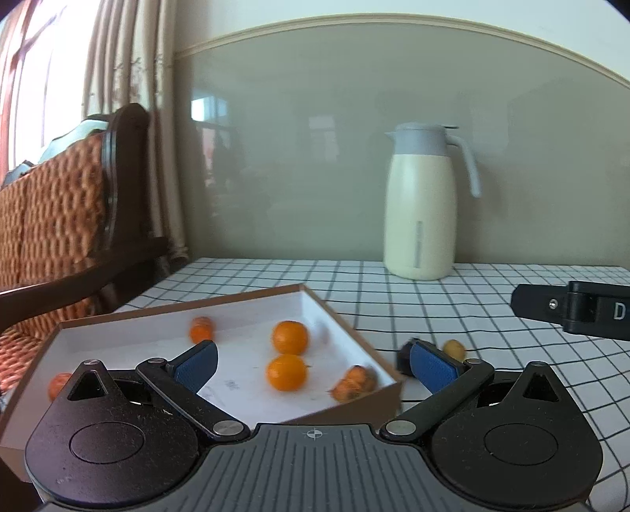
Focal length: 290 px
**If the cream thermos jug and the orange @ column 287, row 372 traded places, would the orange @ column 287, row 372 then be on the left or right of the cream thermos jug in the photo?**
Right

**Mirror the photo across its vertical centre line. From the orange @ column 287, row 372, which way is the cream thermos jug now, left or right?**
Left

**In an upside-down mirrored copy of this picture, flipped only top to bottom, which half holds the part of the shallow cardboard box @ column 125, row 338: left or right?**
Left

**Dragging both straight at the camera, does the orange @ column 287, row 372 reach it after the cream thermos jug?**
No

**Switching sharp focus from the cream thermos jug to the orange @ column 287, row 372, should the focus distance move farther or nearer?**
Nearer

